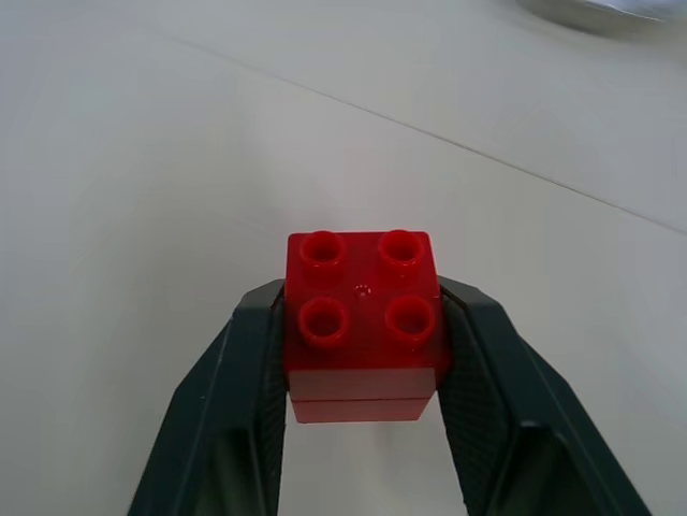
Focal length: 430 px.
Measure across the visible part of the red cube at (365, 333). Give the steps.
Real size ≈ 4.1 cm
Edge pixels: (364, 233), (366, 421)
Apparent size = √((366 - 364)² + (421 - 233)²) = 188 px
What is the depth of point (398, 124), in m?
0.22
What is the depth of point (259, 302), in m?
0.08
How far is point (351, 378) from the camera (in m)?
0.08
